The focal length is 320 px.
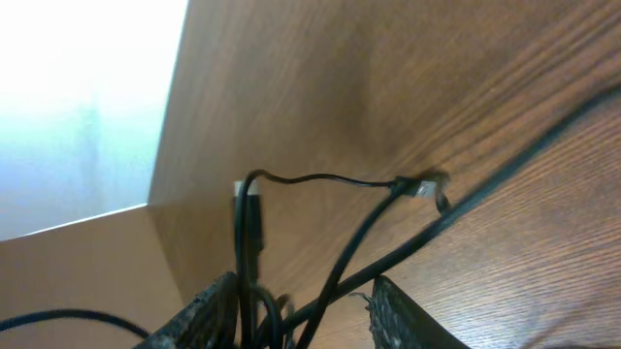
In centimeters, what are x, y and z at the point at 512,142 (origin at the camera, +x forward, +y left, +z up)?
(18.2, -11.9, 1.8)

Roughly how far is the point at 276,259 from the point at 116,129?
432mm

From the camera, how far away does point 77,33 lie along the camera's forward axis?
425 millimetres

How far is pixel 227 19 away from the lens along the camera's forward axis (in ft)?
1.264

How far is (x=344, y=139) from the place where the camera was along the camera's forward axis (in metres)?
0.280

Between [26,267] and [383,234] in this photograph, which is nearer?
[383,234]

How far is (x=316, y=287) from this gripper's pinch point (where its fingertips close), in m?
0.279

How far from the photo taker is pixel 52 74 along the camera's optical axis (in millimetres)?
457

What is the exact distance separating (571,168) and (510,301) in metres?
0.093

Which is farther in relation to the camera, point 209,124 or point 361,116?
point 209,124

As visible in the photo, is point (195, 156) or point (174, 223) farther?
point (174, 223)

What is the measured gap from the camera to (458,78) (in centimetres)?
19.7

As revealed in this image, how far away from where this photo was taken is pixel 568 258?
6.80 inches

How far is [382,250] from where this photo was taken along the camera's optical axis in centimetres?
27.2

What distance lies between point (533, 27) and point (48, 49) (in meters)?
0.548

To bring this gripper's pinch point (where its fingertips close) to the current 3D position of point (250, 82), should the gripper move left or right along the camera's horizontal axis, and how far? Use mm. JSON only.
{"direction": "left", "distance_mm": 68}

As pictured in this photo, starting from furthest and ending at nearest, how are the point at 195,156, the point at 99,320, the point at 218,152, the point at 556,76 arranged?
1. the point at 99,320
2. the point at 195,156
3. the point at 218,152
4. the point at 556,76

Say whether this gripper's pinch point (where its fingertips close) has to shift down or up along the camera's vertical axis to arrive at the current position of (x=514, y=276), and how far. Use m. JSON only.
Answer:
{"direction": "down", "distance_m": 0.030}

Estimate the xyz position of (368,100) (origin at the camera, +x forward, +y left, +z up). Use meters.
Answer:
(0.253, -0.048, 0.059)

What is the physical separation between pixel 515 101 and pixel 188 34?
45.7cm

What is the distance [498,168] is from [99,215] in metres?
0.941

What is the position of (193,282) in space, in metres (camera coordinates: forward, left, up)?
(0.706, 0.257, -0.245)

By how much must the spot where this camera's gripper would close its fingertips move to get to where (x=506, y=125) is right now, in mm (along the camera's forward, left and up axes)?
(88, -116, 63)

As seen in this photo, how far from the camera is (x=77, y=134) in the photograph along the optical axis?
57.2 cm

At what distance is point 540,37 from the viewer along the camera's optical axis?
6.40 inches

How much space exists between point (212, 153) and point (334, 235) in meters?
0.271

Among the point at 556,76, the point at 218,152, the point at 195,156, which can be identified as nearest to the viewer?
the point at 556,76
